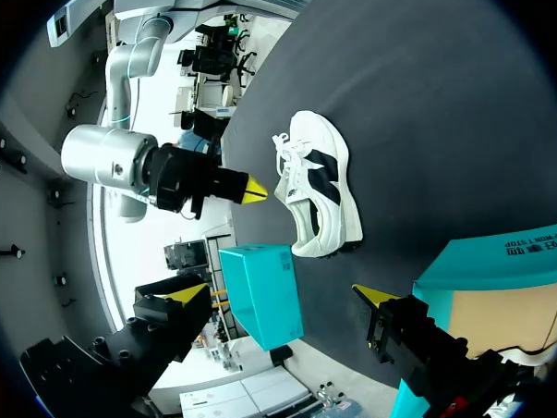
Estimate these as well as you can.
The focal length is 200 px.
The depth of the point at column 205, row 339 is 266 centimetres.
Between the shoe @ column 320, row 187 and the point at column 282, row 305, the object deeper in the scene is the point at column 282, row 305.
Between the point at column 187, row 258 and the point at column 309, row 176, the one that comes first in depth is the point at column 309, row 176.
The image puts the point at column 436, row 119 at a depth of 18 centimetres.
